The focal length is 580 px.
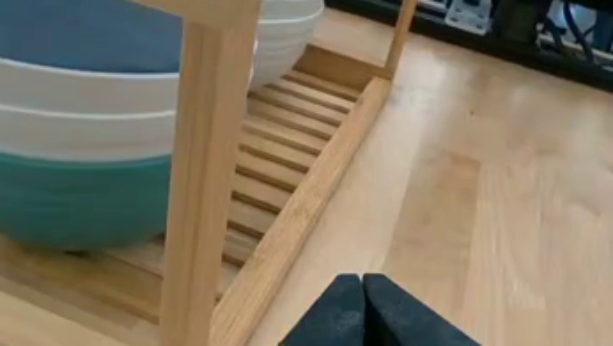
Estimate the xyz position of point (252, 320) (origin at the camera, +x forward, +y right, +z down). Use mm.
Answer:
(239, -23, 62)

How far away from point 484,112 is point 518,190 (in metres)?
0.135

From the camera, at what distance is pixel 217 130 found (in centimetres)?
13.3

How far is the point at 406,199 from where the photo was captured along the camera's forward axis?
0.376 m

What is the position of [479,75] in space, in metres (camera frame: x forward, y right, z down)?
(0.619, 0.185, -0.103)

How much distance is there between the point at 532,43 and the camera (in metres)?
0.686

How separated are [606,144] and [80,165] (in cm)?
48.3

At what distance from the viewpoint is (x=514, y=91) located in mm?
599

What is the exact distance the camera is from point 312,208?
12.56 inches

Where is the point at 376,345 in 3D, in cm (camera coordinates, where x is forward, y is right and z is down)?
(8.9, 1.1, 2.7)

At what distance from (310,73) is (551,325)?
29.6 centimetres

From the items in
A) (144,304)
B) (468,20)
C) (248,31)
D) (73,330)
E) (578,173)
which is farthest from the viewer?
(468,20)

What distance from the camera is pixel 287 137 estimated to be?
0.401 meters

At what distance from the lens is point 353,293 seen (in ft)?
0.313

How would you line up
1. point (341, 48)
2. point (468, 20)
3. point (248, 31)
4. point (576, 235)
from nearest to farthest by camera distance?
point (248, 31) < point (576, 235) < point (341, 48) < point (468, 20)

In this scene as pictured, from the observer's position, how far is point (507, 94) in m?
0.584

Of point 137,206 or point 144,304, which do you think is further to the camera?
point 144,304

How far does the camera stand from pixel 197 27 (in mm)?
121

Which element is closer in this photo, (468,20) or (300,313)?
(300,313)

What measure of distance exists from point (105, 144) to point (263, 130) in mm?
213

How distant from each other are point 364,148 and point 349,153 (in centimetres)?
4.2

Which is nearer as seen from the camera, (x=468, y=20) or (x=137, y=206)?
(x=137, y=206)

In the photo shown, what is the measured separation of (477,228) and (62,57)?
272 millimetres
